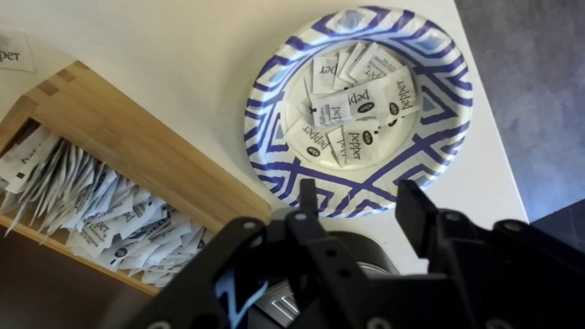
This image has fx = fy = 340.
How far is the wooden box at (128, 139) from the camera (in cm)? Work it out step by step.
True size ≈ 14.1 cm
Edge pixels: (17, 100), (234, 177)
Size in pixels = √((234 - 17)² + (177 - 100)²) = 230 px
Distance = focal length × true size / size in pixels = 340 × 14.1 / 230 = 20.8 cm
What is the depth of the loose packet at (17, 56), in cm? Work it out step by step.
True size ≈ 2.5 cm
Edge pixels: (17, 30), (17, 71)
Size in pixels = 71 - 30 = 41 px
Distance = focal length × true size / size in pixels = 340 × 2.5 / 41 = 20.7 cm
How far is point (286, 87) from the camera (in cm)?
22.8
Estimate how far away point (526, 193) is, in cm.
139.4
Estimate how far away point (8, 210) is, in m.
0.193
